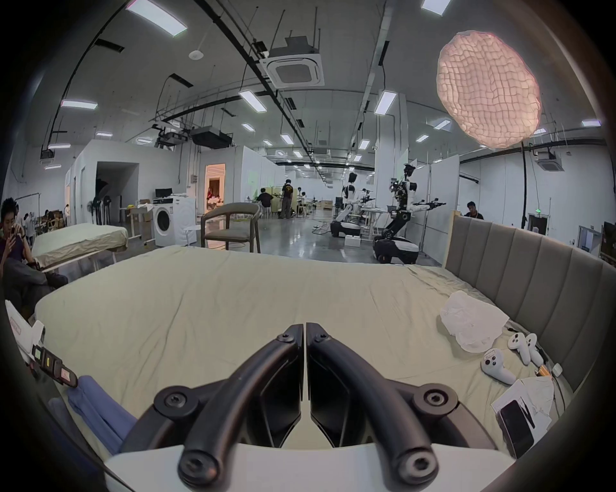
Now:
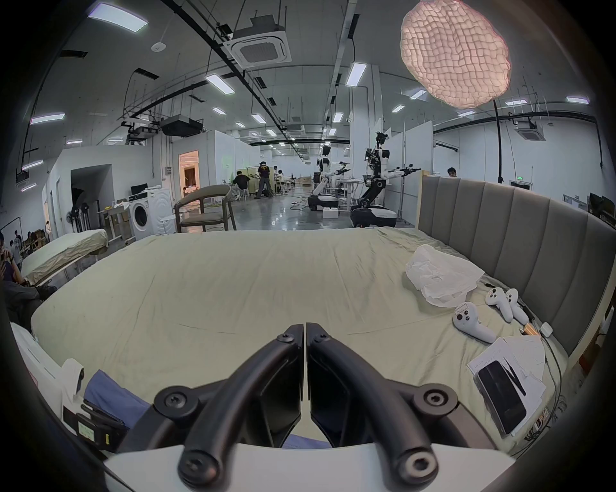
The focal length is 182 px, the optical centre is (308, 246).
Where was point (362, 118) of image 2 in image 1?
[388, 147]
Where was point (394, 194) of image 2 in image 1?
[416, 226]
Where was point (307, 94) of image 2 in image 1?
[335, 119]
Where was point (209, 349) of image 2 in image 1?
hidden
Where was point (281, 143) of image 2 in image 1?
[306, 165]
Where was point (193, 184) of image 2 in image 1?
[217, 195]
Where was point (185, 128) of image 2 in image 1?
[215, 140]
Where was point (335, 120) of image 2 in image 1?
[361, 147]
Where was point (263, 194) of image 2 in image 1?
[286, 214]
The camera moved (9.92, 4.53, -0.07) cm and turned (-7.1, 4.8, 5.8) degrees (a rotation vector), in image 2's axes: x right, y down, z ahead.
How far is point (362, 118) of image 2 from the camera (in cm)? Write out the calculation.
In image 1: (388, 147)
Lens distortion: too large to triangulate
Depth ≈ 494.0 cm
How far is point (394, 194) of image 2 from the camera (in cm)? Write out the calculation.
In image 1: (416, 226)
Lens distortion: too large to triangulate
Depth ≈ 351.7 cm
